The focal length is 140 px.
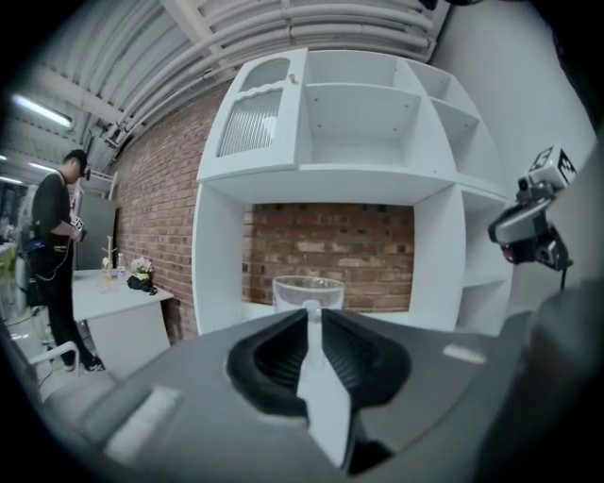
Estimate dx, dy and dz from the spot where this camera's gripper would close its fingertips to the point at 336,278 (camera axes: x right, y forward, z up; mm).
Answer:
(116, 486, -125)

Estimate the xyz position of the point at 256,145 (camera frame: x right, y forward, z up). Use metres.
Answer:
(-0.134, 0.324, 0.241)

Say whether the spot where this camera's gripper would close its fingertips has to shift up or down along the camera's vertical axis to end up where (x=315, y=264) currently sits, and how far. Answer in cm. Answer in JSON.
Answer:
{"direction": "down", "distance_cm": 6.4}

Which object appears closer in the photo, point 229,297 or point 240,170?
point 240,170

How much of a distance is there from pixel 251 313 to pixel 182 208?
79.6 centimetres

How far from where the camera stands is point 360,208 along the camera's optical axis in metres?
0.597

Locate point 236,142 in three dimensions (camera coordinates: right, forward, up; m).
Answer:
(-0.204, 0.340, 0.272)

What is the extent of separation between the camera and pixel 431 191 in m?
0.333

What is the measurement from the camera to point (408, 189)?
1.162 ft

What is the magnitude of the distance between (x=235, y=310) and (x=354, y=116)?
3.002ft

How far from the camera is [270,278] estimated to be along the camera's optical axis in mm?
634

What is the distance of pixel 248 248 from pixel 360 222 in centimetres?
52.8

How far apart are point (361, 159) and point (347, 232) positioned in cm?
31.6

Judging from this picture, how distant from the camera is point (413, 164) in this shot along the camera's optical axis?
423 mm

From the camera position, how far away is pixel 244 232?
2.178 feet

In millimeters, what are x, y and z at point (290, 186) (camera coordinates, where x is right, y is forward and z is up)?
(-52, 407, 152)

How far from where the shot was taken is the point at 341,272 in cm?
59.4

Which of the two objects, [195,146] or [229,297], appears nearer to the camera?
[229,297]

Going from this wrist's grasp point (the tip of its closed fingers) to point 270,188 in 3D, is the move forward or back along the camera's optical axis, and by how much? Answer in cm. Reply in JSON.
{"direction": "forward", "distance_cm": 31.1}

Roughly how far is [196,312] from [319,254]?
0.499m

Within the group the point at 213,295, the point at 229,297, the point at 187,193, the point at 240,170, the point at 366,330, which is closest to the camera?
the point at 366,330

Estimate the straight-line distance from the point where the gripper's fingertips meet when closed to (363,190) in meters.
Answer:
0.389

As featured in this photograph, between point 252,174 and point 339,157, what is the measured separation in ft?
1.292

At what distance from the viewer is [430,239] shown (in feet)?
1.240

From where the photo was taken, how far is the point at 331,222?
0.611m

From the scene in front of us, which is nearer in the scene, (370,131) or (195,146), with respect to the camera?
(370,131)

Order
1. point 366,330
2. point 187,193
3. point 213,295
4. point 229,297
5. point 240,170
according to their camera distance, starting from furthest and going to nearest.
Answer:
point 187,193, point 229,297, point 213,295, point 240,170, point 366,330
